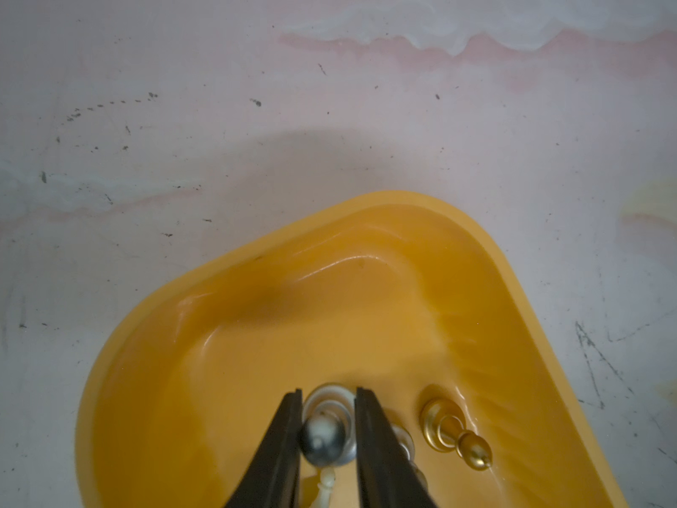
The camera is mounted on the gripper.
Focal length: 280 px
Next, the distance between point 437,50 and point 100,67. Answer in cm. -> 21.7
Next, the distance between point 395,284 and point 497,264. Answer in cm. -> 6.5
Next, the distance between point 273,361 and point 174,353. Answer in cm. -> 4.9
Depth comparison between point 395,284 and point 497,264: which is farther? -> point 395,284
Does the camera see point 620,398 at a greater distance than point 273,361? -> yep
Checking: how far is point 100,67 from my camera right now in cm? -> 16.5
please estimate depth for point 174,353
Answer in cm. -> 13.2
